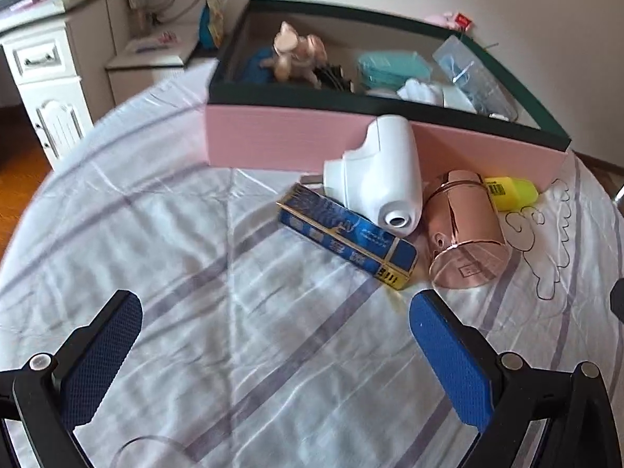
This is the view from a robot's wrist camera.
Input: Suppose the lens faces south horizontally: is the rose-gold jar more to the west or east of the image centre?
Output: West
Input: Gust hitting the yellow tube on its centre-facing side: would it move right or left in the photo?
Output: Right
